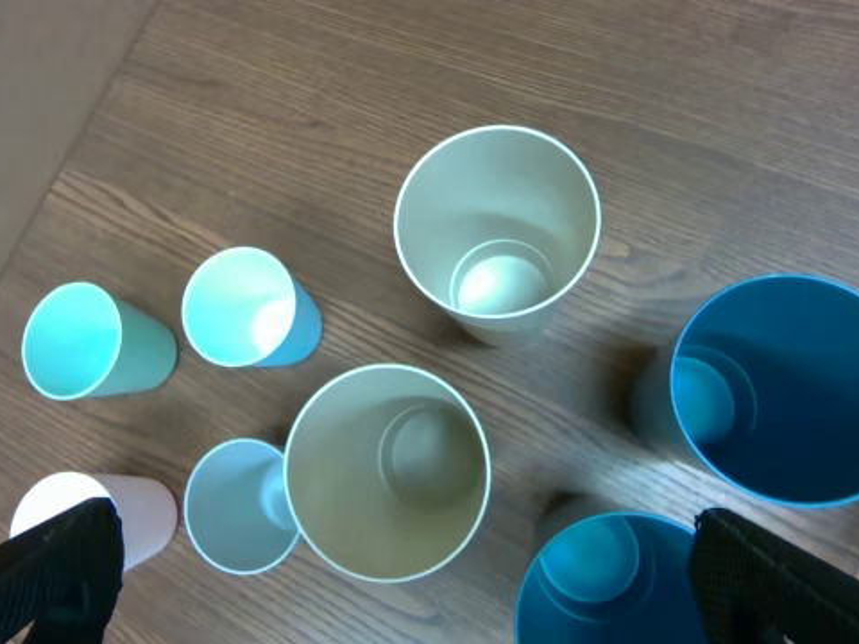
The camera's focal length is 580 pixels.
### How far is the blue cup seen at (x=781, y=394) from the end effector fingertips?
~28.8 centimetres.

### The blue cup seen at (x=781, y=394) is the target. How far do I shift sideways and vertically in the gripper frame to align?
19.5 centimetres right, 9.6 centimetres down.

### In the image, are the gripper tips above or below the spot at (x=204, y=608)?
Above.

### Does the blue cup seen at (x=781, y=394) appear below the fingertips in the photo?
No.

